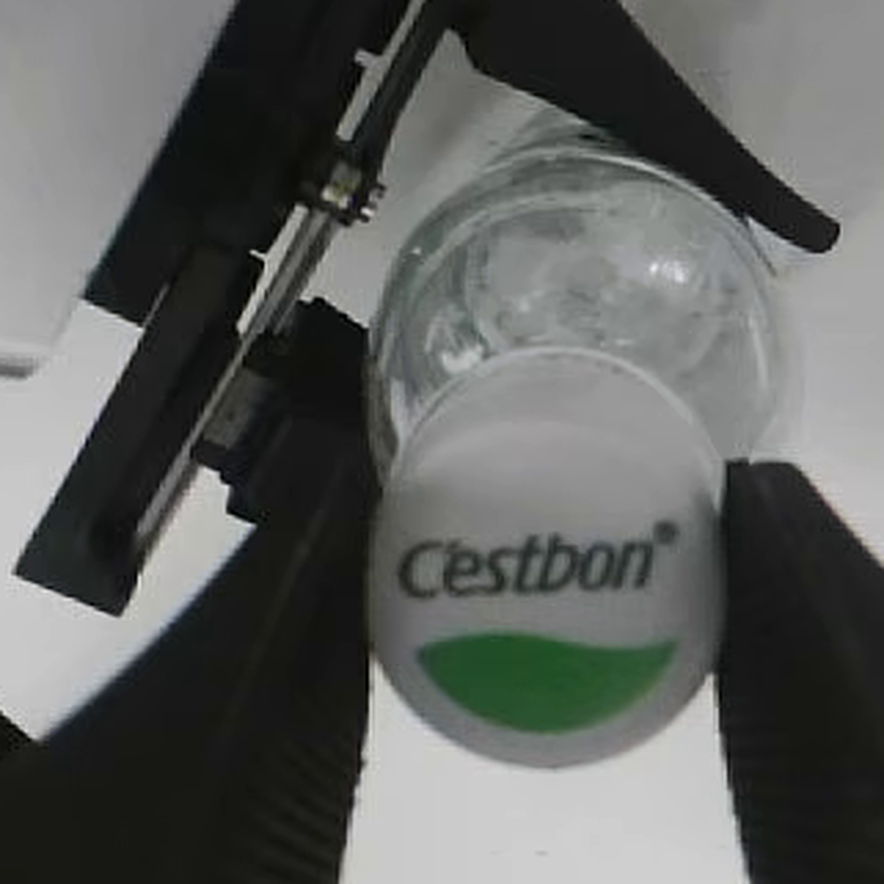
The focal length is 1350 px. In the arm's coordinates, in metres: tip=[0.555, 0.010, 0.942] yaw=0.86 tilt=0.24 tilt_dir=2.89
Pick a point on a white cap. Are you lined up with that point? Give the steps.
White cap: at (549, 601)
Where the gripper would land: (550, 566)
Gap right in the image ≈ 0.001 m
Gap up in the image ≈ 0.003 m
Image right, in the arm's axes = (cos(yaw), sin(yaw)) = (cos(0.86), sin(0.86)) = (0.652, 0.758)
Image up, in the arm's axes = (-sin(yaw), cos(yaw)) = (-0.758, 0.652)
Move = gap right × image right + gap up × image up = 0.001 × (0.652, 0.758) + 0.003 × (-0.758, 0.652) = (-0.002, 0.003) m
Goal = tip + move = (0.555, 0.010) + (-0.002, 0.003) = (0.553, 0.013) m
Length of the move = √((-0.002)² + 0.003²) = 0.004 m
Lined up (within 0.02 m)? 0.004 < 0.02, so yes
